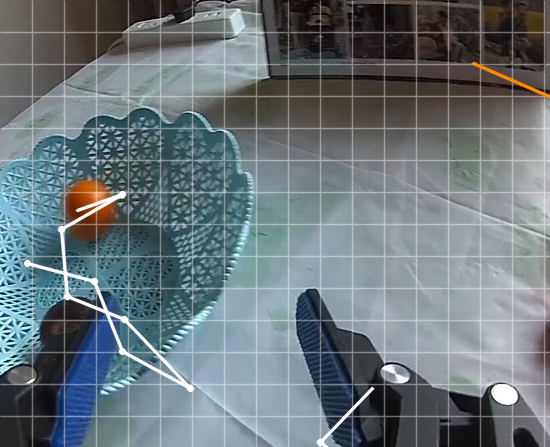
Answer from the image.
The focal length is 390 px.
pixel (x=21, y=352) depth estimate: 187 mm
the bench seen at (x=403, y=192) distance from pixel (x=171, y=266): 153 mm
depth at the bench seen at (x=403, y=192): 244 mm
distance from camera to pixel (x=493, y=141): 264 mm
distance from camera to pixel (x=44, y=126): 396 mm
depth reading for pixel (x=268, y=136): 306 mm
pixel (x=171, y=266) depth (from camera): 228 mm
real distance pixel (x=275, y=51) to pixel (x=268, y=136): 111 mm
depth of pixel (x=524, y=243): 201 mm
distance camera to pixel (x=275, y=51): 357 mm
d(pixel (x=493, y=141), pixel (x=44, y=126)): 465 mm
